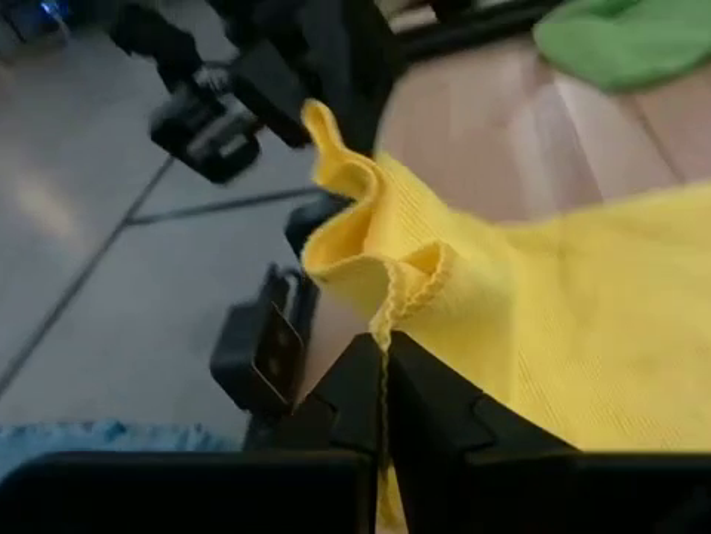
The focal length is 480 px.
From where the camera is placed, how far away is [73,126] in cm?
352.1

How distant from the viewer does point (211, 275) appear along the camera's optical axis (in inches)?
70.24

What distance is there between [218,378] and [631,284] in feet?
0.723

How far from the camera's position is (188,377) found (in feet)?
4.718

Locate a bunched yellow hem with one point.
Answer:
(374, 258)

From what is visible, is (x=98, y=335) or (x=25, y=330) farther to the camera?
(x=25, y=330)

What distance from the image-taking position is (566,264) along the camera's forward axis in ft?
0.919

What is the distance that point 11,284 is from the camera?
2.174m

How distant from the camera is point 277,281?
0.974ft

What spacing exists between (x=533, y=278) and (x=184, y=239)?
1931 mm

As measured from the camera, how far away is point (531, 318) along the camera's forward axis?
0.857ft

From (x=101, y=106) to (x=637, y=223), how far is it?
4153 millimetres

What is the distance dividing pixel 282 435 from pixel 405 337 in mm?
47

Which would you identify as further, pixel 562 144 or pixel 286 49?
pixel 562 144

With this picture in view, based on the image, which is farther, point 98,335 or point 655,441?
point 98,335

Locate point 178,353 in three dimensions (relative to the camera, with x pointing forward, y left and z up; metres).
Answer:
(1.526, 0.576, -0.281)

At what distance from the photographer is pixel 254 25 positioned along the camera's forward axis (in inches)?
9.17

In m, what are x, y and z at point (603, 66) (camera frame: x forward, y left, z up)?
(0.407, -0.205, 0.167)
